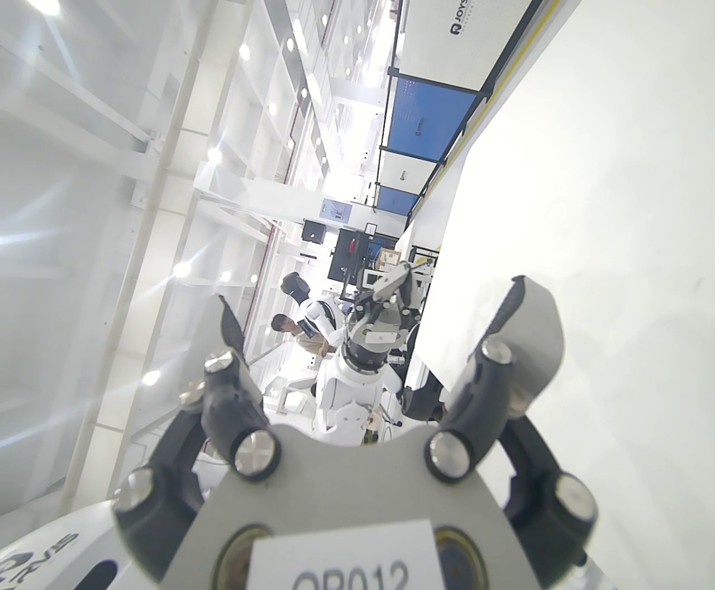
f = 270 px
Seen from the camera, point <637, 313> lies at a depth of 7 in.
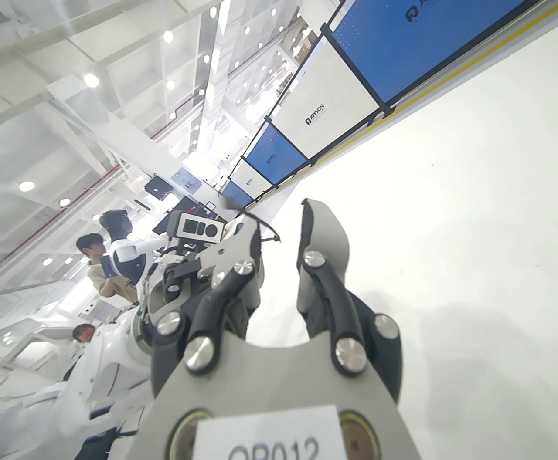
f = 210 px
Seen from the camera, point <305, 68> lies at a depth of 89 in.
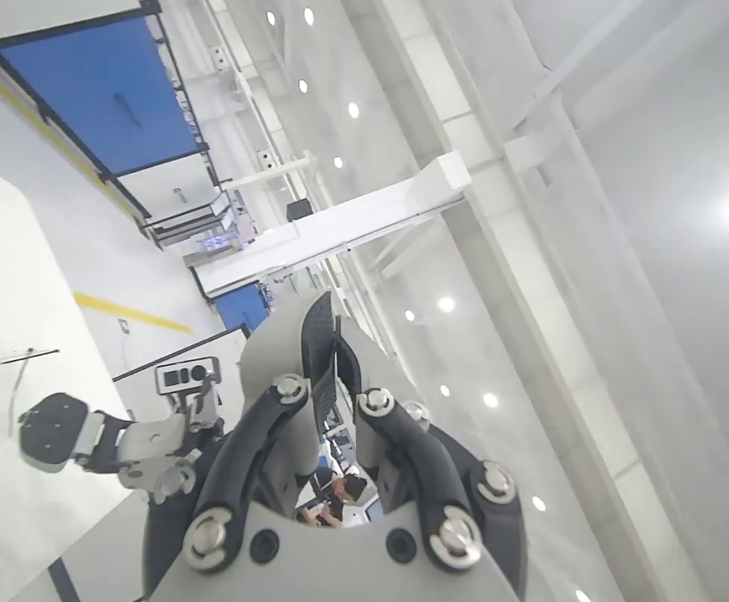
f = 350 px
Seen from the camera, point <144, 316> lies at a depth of 90 in.
